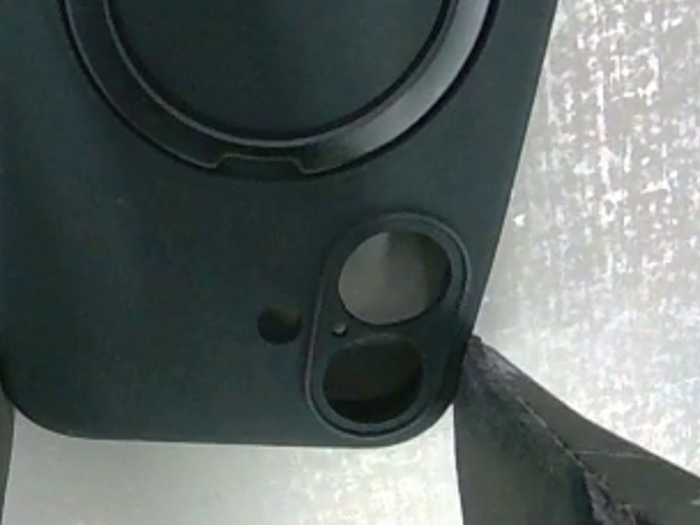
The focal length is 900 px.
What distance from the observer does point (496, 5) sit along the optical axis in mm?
122

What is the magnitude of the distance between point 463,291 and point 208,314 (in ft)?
0.131

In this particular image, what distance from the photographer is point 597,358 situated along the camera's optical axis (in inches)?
6.45

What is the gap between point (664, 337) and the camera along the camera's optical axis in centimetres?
16.4

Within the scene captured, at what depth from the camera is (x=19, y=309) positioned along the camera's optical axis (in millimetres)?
132

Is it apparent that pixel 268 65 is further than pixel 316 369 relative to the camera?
No

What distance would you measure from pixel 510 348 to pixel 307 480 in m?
0.044

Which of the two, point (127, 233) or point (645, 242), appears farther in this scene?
point (645, 242)

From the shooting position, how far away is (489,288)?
153 mm

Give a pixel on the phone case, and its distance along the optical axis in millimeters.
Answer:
(263,162), 126 millimeters

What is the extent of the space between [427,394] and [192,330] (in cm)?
4.1

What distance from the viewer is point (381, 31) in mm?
120

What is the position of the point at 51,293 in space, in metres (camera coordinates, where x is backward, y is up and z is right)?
(-0.131, -0.005, -0.045)

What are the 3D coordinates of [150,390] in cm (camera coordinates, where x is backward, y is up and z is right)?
(-14.2, -2.1, -3.2)

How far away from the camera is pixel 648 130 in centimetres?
14.4

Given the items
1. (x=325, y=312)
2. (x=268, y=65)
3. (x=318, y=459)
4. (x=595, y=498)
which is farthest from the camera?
(x=318, y=459)

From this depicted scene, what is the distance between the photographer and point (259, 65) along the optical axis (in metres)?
0.119
